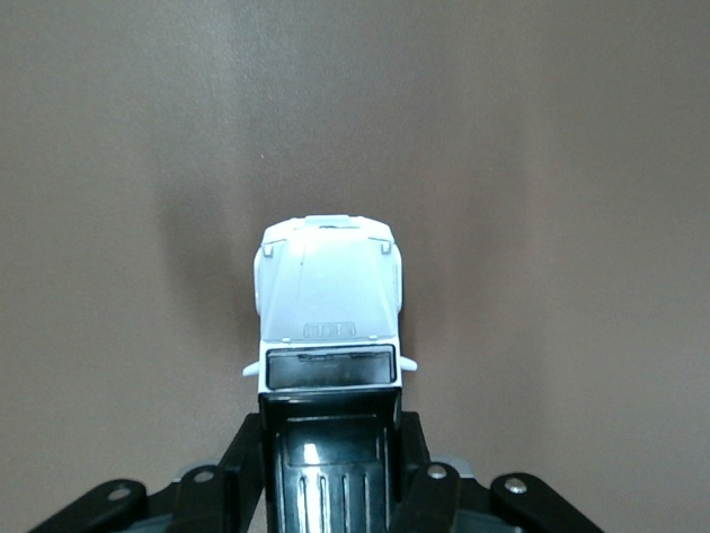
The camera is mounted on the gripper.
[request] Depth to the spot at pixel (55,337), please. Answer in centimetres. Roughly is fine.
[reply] 17
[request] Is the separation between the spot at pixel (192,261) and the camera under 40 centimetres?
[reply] yes
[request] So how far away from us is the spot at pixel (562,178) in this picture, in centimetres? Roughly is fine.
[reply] 18
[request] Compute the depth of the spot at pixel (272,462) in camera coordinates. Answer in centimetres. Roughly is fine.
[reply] 13
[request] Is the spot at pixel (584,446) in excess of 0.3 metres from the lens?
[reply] no
